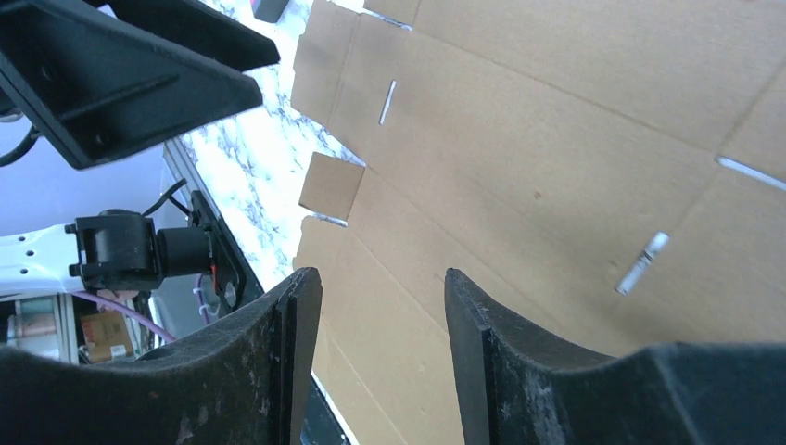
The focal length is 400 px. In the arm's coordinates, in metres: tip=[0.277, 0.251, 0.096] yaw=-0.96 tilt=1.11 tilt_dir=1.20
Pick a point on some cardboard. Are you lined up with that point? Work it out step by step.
Cardboard: at (565, 107)
Where the gripper would land if lowered vertically: (507, 257)
Error right in the image ≈ 0.032 m
Error up in the image ≈ 0.069 m
Image right, in the arm's axes = (cos(yaw), sin(yaw)) = (cos(-0.96), sin(-0.96)) = (0.574, -0.819)
Image up, in the arm's axes = (-sin(yaw), cos(yaw)) = (0.819, 0.574)
Move = error right × image right + error up × image up = 0.032 × (0.574, -0.819) + 0.069 × (0.819, 0.574) = (0.075, 0.013) m
Goal = tip + move = (0.277, 0.251) + (0.075, 0.013) = (0.352, 0.264) m
Length of the move = √(0.075² + 0.013²) = 0.076 m
Lined up (within 0.02 m)? 0.076 ≥ 0.02, so no
